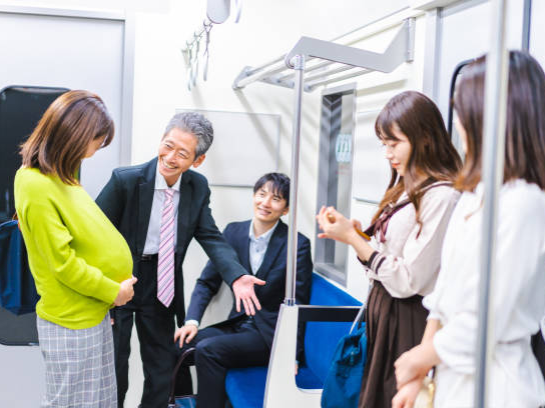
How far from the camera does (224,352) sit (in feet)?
9.55

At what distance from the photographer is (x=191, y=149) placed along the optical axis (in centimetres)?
273

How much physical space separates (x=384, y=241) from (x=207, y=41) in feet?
4.88

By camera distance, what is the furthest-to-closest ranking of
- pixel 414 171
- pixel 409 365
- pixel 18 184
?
pixel 18 184, pixel 414 171, pixel 409 365

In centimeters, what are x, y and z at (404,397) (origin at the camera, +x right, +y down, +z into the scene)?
(28, 41, 130)

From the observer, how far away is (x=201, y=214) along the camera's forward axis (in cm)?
302

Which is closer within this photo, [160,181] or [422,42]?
[422,42]

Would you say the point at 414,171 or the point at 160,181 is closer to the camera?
the point at 414,171

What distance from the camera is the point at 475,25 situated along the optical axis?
206cm

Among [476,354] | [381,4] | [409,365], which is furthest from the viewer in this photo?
[381,4]

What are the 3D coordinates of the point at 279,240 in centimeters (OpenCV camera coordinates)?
(3, 19, 317)

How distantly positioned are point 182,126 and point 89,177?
103 cm

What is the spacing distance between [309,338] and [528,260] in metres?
2.12

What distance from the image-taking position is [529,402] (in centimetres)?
116

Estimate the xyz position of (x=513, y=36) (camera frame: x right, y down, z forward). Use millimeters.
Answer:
(729, -508, 1843)

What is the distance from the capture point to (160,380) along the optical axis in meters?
3.03

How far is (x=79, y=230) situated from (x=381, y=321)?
3.58ft

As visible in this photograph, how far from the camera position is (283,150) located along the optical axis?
3603 mm

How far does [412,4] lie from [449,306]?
4.98ft

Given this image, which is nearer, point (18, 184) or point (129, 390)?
point (18, 184)

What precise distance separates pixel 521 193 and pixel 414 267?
493 mm

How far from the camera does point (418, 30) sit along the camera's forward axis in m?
2.39

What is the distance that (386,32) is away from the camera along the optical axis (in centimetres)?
264
